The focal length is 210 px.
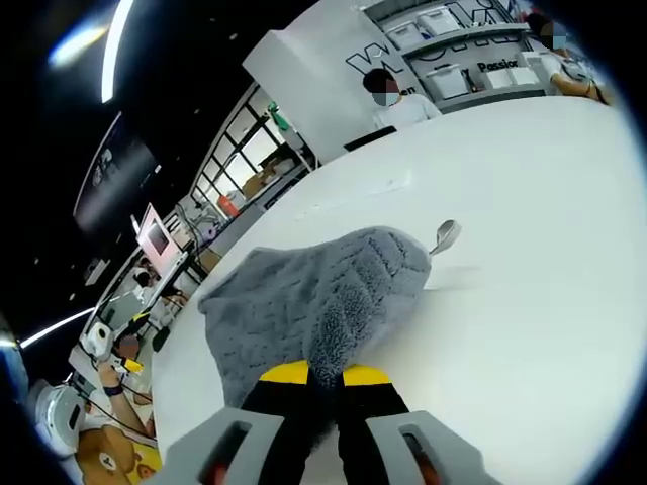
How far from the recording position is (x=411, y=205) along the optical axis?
0.251 m

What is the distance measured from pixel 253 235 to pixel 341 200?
418 millimetres

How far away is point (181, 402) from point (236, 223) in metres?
1.992

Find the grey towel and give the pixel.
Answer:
(303, 298)

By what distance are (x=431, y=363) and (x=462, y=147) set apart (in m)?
0.362

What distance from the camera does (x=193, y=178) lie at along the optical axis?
458.5 centimetres

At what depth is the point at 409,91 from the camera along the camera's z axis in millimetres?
1441

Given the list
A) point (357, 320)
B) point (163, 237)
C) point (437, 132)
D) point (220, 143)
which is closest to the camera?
point (357, 320)

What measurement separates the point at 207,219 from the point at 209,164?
1896 mm

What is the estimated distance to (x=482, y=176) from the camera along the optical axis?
0.197 metres

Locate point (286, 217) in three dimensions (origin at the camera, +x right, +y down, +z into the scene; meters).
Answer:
(-0.114, -0.122, 0.606)

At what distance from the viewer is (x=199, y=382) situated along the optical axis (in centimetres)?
24.4

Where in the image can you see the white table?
(526, 303)

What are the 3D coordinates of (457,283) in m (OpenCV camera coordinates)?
(0.098, 0.018, 0.136)

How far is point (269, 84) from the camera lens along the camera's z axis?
2000 millimetres

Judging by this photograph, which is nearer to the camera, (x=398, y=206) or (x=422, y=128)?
(x=398, y=206)

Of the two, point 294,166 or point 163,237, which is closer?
point 163,237

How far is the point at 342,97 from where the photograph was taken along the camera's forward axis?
1905 millimetres

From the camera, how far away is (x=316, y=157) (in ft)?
8.444
